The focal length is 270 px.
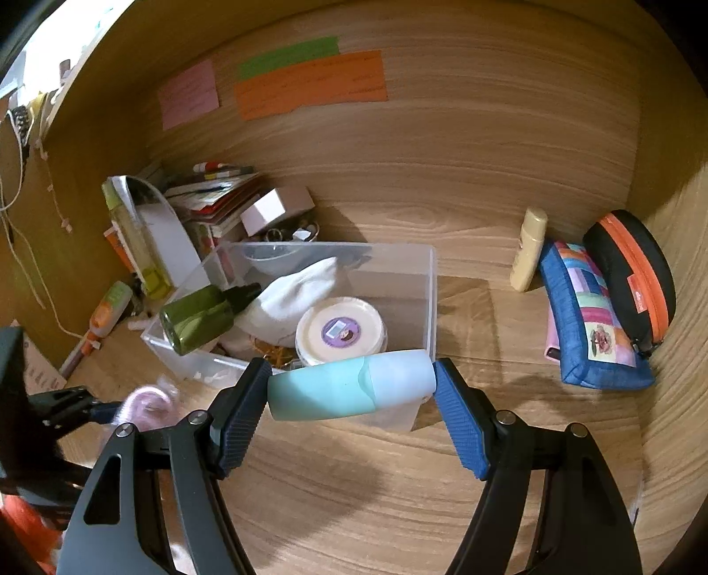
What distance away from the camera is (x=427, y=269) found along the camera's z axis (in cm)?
26.6

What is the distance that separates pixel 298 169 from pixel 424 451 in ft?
1.14

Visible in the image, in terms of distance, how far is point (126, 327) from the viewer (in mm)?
330

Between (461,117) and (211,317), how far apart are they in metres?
0.30

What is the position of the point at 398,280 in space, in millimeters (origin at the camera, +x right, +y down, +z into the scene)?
(51, -14, 284)

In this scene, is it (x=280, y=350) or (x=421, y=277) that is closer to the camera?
(x=280, y=350)

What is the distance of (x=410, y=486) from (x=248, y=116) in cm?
44.1

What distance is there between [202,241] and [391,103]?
290 mm

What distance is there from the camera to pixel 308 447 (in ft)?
0.63

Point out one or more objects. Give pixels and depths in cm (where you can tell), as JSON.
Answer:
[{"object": "round white jar", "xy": [339, 332], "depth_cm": 19.7}, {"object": "white file holder", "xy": [164, 239], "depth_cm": 32.2}, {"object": "clear plastic bin", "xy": [432, 301]}, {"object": "white cloth", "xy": [297, 297], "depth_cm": 20.9}, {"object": "pink rope", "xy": [146, 398]}, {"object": "blue patchwork pouch", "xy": [589, 319]}]

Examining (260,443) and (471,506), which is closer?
(471,506)

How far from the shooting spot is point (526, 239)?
9.65 inches

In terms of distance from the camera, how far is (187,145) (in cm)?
34.6

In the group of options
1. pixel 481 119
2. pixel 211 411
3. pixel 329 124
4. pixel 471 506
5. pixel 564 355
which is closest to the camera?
pixel 211 411

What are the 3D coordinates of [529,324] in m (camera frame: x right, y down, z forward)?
(0.195, 0.033, 0.250)

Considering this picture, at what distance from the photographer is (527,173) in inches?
9.37

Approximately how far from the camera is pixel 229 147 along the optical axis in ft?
1.10

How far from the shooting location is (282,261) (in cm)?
30.7
